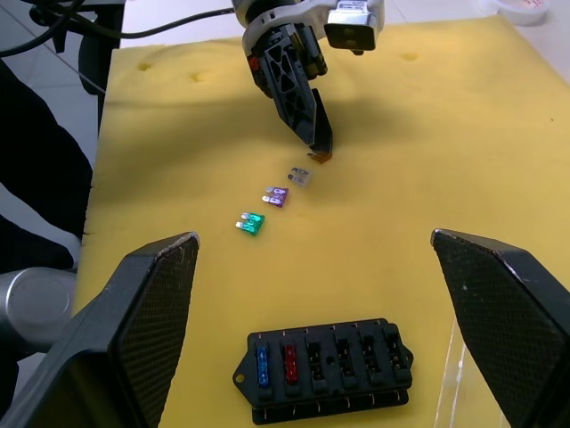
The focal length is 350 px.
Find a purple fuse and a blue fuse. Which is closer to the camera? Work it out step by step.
Purple fuse: at (278, 193), depth ≈ 28.7 cm
Blue fuse: at (262, 351), depth ≈ 19.9 cm
Depths: 19.9 < 28.7
Answer: blue fuse
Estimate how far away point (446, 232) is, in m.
0.100
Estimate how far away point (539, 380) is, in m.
0.062
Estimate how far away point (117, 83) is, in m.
0.378
